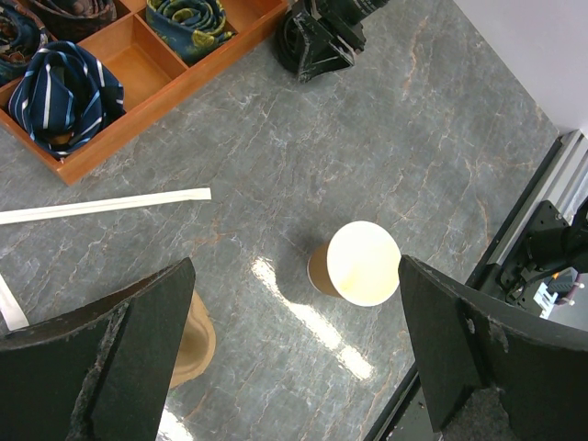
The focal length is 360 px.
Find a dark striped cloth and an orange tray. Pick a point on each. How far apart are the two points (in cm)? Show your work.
Dark striped cloth: pixel (66, 98), depth ≈ 32.8 cm
Orange tray: pixel (127, 46), depth ≈ 41.9 cm
Gap in the image plane ≈ 9.4 cm
Depth gap = 41.9 - 32.8 = 9.1 cm
Distance = √(gap in the image plane² + depth gap²) = √(9.4² + 9.1²) = 13.1 cm
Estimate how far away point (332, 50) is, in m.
0.42
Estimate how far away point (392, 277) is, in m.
0.38
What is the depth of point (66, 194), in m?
0.37
